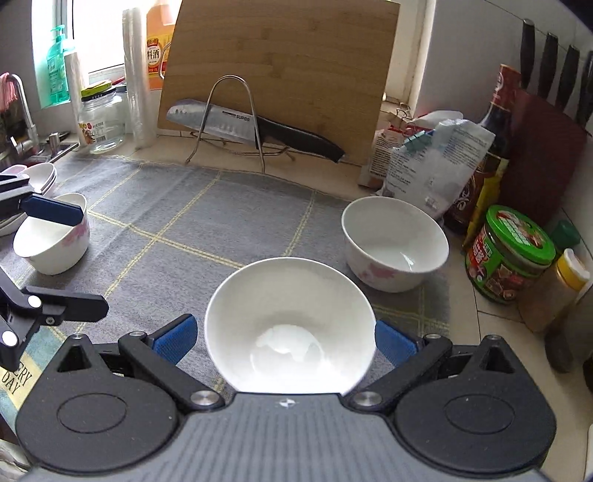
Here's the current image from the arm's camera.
[request] Say which is more distant from the camera: the spot at (236,38) or the white bowl near (289,322).
[reply] spot at (236,38)
[request] If you measured straight from the white bowl near (289,322) to the spot at (250,361) with a ruler, what would you get (m)? Leave out the unit.
[reply] 0.047
[request] Let me know the depth of the spot at (295,167). (in m) Leave out the unit.
[reply] 0.428
[request] Please determine how far apart the spot at (134,293) and the spot at (239,180) are. (in m) Leave out the unit.
[reply] 0.224
[request] Work out which of the spot at (250,361) and the spot at (239,180) is closer to the camera.
[reply] spot at (250,361)
[request] Estimate the camera's range to the spot at (297,154). (in m) Leave out the unit.
[reply] 0.468
